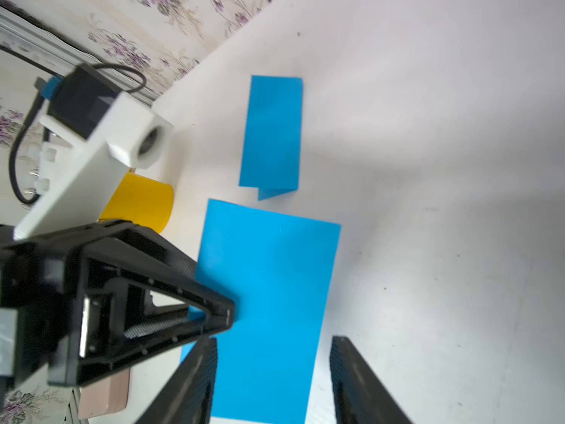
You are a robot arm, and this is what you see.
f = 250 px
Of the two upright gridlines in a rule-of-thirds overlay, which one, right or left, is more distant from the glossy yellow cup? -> right
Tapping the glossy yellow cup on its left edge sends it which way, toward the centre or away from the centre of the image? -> toward the centre
